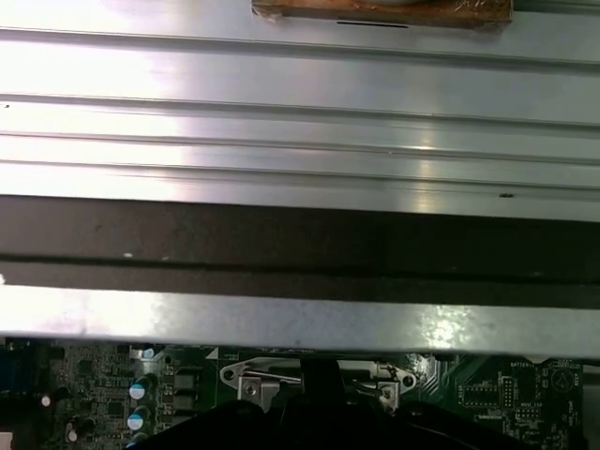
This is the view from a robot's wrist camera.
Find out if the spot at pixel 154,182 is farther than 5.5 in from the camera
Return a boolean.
true
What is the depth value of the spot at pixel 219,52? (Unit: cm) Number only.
22.6
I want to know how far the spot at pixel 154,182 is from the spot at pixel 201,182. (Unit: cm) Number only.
2.8
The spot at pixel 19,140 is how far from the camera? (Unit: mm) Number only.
222
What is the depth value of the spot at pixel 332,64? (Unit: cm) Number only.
22.8
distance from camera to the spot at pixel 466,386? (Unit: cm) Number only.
19.7
